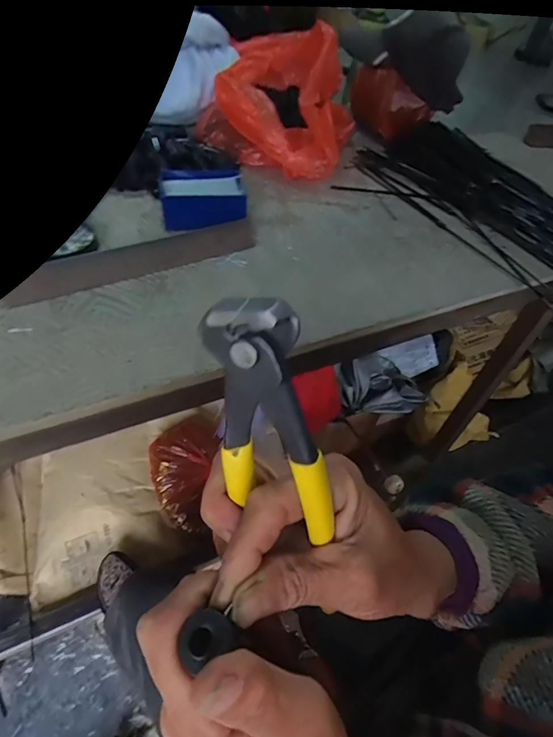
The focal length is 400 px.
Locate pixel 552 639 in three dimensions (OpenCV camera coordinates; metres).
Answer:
(0.156, 0.153, 0.224)

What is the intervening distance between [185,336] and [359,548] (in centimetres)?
28.6

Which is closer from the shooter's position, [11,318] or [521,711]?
[521,711]

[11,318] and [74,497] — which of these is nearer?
[11,318]

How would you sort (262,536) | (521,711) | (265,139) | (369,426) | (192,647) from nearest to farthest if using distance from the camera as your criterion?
1. (192,647)
2. (262,536)
3. (521,711)
4. (265,139)
5. (369,426)

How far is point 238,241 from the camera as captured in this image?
20.42 inches

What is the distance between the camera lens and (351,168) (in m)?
0.778

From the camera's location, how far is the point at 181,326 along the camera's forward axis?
40.4 cm

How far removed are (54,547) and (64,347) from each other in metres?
0.748

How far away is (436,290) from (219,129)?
1.690 ft

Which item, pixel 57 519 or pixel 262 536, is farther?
pixel 57 519

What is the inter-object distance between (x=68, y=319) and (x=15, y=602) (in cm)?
89.4

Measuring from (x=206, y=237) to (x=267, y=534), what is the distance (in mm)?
420

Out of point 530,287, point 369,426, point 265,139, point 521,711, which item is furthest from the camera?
point 369,426

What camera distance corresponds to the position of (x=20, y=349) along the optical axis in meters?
0.362

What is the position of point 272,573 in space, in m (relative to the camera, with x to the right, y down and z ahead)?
(-0.001, 0.078, 0.150)

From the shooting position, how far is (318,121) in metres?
0.628

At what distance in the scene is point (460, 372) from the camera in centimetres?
115.7

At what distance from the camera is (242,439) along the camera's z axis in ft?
0.517

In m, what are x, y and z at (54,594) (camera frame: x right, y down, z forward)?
(-0.472, 0.481, 0.842)

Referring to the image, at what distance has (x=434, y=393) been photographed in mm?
1100

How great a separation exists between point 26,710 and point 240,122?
1.194m

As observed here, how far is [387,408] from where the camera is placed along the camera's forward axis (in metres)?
1.068
